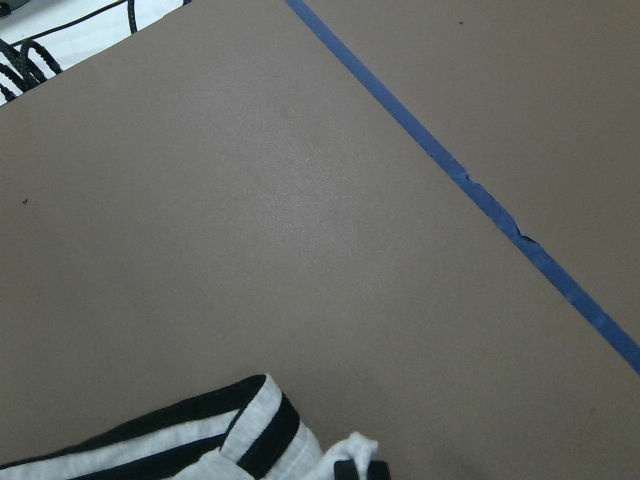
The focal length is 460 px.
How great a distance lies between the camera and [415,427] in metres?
0.215

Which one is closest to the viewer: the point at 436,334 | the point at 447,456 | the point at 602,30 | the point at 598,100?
the point at 447,456

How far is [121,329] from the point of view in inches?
9.61

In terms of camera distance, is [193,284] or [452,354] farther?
[193,284]

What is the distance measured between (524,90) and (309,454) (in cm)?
24.1

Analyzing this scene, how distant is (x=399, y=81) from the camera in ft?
0.964

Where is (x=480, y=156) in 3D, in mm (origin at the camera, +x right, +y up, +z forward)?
(92, 48, 268)

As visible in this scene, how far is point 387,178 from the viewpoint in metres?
0.268

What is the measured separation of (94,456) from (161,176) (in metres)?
0.154

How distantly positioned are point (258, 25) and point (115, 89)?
10.6 cm

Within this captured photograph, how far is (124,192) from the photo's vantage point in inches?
10.91

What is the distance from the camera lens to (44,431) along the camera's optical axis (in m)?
0.226

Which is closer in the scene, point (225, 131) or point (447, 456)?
point (447, 456)

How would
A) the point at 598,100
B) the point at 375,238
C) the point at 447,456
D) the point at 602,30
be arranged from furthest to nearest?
1. the point at 602,30
2. the point at 598,100
3. the point at 375,238
4. the point at 447,456

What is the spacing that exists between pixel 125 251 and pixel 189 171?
60 millimetres

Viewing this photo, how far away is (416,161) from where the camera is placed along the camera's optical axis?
0.271 meters

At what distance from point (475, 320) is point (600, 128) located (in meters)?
0.141

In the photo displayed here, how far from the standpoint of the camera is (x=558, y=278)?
0.238m

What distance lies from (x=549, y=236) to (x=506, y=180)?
0.039m

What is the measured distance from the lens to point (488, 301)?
236mm

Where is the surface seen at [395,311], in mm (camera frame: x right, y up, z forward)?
(38, -37, 237)

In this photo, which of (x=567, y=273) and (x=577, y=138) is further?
(x=577, y=138)

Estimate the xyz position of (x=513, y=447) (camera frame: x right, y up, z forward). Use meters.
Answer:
(0.087, -0.095, 0.209)
